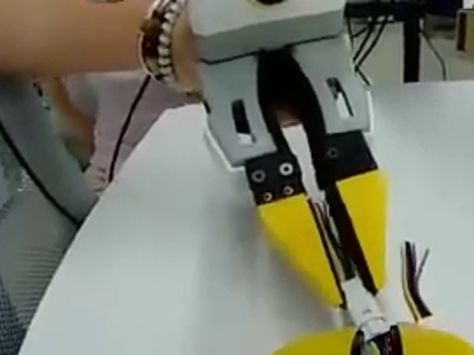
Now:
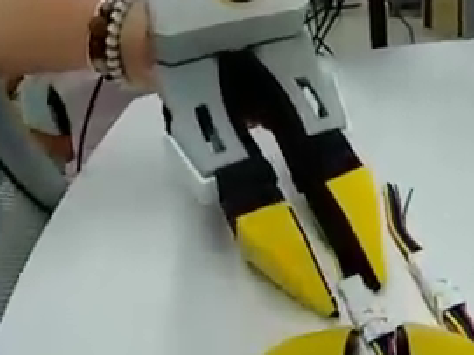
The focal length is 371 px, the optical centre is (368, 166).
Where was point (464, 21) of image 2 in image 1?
out of view
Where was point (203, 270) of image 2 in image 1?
[229, 293]
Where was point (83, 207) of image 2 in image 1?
[113, 214]
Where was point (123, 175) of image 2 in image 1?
[154, 187]
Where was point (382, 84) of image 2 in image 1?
[410, 120]
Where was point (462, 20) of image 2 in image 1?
out of view
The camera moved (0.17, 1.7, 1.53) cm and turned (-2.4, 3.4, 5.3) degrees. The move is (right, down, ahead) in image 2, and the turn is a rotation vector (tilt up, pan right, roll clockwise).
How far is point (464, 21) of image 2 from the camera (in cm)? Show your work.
Same point in image 1: out of view, so can't triangulate
Depth by eye ~ 462.6 cm
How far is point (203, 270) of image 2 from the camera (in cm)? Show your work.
Same point in image 1: (229, 293)
Lens distortion: too large to triangulate
Depth by eye ~ 16.1 cm
